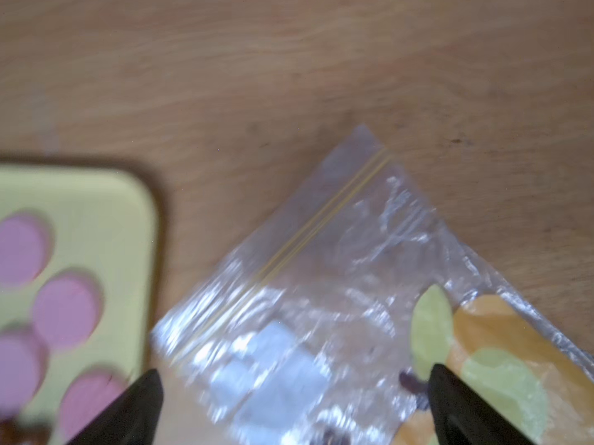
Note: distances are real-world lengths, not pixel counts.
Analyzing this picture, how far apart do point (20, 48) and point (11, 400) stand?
0.736 ft

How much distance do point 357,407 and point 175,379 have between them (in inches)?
4.29

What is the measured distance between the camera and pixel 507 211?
178 mm

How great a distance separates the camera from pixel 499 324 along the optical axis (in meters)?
0.166

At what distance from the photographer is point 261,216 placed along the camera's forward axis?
0.179 meters

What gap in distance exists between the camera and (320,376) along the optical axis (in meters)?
0.165

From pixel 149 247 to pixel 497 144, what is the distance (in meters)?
0.232

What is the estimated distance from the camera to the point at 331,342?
167mm

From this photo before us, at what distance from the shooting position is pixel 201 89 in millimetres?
192

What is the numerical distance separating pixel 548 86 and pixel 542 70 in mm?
12

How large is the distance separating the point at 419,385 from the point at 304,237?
104 millimetres

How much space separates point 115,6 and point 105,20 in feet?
0.040

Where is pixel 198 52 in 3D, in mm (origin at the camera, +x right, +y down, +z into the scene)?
(-70, -113, 196)

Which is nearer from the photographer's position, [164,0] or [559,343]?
[559,343]

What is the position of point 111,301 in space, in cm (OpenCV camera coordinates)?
(-11.6, 4.6, 17.1)

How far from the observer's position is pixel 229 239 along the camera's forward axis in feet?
0.582

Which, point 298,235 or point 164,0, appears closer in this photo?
point 298,235

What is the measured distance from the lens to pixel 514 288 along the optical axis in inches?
6.71

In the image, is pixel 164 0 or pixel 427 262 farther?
pixel 164 0

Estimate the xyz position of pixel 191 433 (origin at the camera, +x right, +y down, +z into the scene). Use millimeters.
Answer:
(-63, 116, 162)

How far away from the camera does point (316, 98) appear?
190 mm
